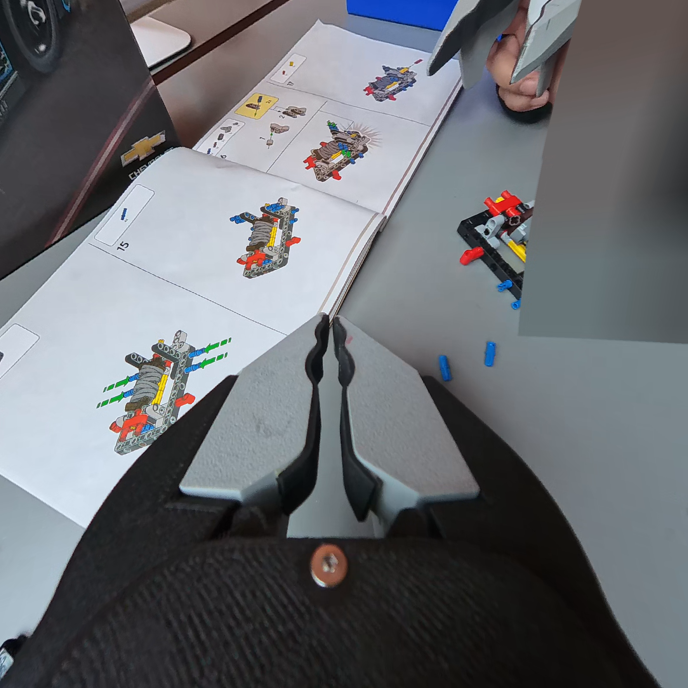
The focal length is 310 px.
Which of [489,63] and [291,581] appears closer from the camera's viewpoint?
[291,581]

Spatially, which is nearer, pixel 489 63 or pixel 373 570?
pixel 373 570

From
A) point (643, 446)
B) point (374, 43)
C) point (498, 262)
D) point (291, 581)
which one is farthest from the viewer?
point (374, 43)

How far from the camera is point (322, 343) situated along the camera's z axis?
123 millimetres

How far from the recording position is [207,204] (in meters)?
0.244

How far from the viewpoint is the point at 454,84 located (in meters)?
0.338

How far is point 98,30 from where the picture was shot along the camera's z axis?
193 mm

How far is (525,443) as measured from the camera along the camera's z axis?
0.602 ft

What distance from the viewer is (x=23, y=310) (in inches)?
8.04

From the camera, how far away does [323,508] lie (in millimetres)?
164

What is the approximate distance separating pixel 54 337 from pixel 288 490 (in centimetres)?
22.2

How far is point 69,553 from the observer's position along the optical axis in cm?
14.9

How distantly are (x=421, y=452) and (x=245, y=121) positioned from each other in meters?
0.347

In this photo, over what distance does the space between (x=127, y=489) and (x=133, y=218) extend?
24.3 centimetres

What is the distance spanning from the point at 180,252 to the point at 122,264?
41 mm

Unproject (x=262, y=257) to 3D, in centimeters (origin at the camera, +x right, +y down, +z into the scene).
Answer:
(-6.1, -6.3, 22.8)

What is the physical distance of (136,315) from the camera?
206mm

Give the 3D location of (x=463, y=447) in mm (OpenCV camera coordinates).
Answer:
(28, 25, 75)

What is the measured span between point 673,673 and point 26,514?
0.317 metres

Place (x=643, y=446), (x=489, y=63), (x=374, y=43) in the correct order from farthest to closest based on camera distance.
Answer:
(x=374, y=43) → (x=489, y=63) → (x=643, y=446)

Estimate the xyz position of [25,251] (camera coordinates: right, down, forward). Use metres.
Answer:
(-0.234, -0.067, 0.220)

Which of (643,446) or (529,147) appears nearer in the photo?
(643,446)

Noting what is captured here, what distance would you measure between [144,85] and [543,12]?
27.0 centimetres
